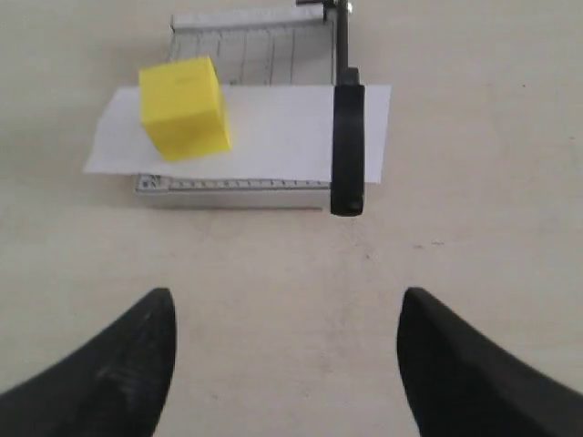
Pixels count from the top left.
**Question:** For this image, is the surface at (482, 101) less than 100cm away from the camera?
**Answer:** Yes

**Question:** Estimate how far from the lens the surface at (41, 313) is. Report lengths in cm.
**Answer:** 39cm

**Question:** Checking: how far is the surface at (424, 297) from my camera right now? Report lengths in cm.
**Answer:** 11cm

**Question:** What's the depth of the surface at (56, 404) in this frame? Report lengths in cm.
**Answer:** 7cm

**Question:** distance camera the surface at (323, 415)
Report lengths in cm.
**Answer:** 33cm

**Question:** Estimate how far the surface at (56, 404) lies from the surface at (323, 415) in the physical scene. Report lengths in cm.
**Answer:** 30cm

